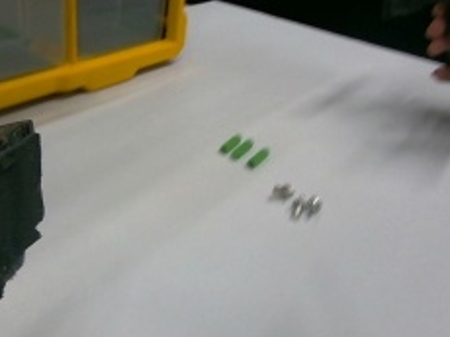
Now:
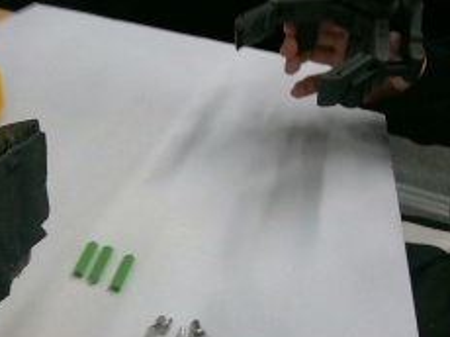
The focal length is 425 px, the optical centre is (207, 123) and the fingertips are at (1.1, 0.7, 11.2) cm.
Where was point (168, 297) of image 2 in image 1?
[293, 180]
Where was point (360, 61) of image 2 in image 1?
out of view
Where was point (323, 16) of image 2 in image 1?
out of view
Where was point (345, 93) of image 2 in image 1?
out of view
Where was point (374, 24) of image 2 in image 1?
out of view
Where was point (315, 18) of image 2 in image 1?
out of view
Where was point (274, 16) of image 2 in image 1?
out of view
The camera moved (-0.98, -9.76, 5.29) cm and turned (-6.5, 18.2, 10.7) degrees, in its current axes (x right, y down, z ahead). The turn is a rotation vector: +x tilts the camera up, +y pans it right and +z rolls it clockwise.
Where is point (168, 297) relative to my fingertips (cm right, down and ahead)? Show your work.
Same point in image 1: (293, 180)
Lens distortion: small
Corrected for the turn = (293, 180) rotated by (6.5, -18.2, -10.7) degrees = (162, 127)
Parallax in y = 127 - 297 = -170 px
Pixels from centre = 127 - 123 = 4 px
Depth = (focal length * move down - pixels from centre * move ahead) / parallax = (425 * (-9.76) - 4 * 5.29) / (-170) = (-4148 - 21.16) / (-170) = -4169.16 / (-170) = 24.5 cm
Right of the camera = (x - centre x) * depth / focal length = (168 - 207) * 24.5 / 425 = -2.2 cm
Down from the camera = (y - centre y) * depth / focal length = (297 - 123) * 24.5 / 425 = 10.0 cm
From the fingertips = (right, down, depth) - fingertips = (-2.2, 10.0, 24.5) - (1.1, 0.7, 11.2) = (-3.3, 9.3, 13.3) cm
Would closing now pinch that exact spot? no
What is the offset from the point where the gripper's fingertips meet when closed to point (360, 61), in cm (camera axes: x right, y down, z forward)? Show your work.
Same point in image 1: out of view, so can't triangulate
Depth by eye ~ 26.4 cm
Right of the camera = (x - centre x) * depth / focal length = (360 - 207) * 26.4 / 425 = 9.5 cm
Down from the camera = (y - centre y) * depth / focal length = (61 - 123) * 26.4 / 425 = -3.9 cm
From the fingertips = (right, down, depth) - fingertips = (9.5, -3.9, 26.4) - (1.1, 0.7, 11.2) = (8.4, -4.6, 15.2) cm
Would closing now pinch that exact spot? no
